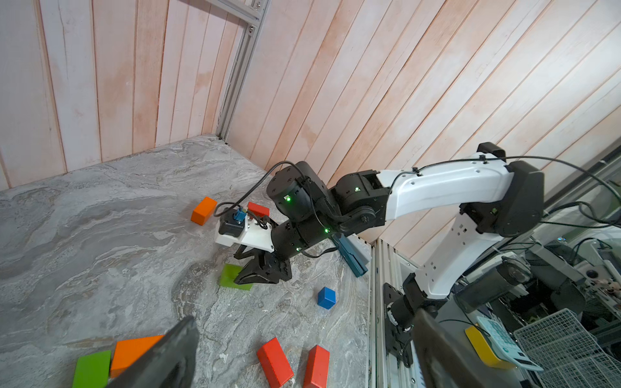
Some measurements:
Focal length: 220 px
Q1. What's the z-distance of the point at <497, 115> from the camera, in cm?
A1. Around 61.4 centimetres.

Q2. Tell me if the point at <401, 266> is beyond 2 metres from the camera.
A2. no

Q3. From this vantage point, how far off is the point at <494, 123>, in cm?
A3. That's 62.2 centimetres.

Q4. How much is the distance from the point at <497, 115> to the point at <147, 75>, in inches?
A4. About 35.4 inches apart.

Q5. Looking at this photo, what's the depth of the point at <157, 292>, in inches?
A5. 14.0 inches or so.

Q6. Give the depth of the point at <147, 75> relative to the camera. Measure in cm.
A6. Roughly 47.3 centimetres.

